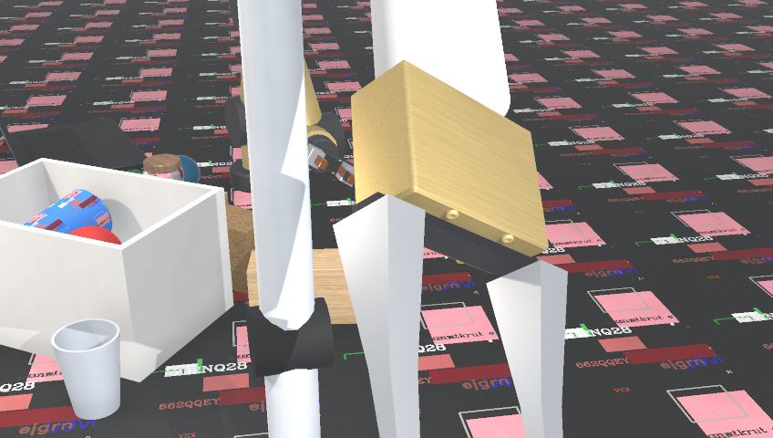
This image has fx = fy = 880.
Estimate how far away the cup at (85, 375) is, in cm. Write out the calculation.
Physical size ≈ 10.7 cm
Opposite edges: (85, 319), (85, 419)
Size in the image = 419 - 319 = 100 px
Depth = focal length × physical size / size in the image = 880 × 10.7 / 100 = 94.2 cm
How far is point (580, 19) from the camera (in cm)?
305.5
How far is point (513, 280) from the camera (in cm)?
37.7
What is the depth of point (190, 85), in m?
2.254
